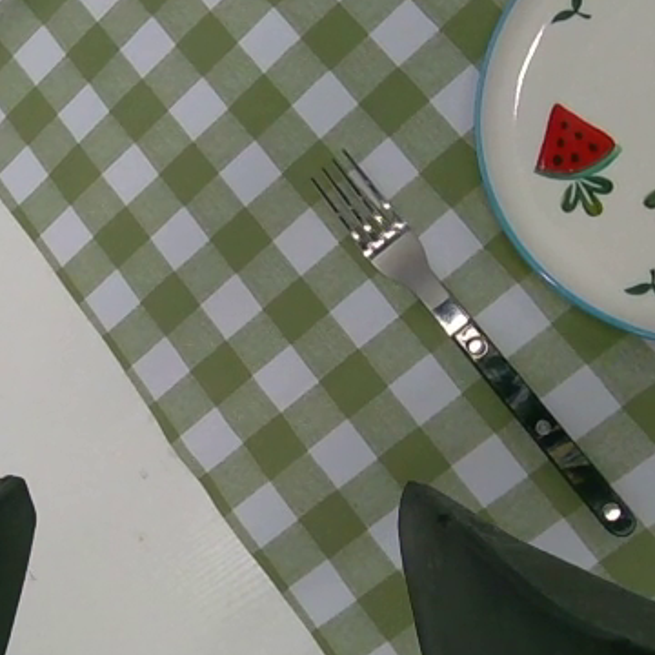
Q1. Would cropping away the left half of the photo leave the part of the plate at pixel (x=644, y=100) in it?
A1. yes

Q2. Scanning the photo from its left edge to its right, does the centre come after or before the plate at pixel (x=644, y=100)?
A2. before

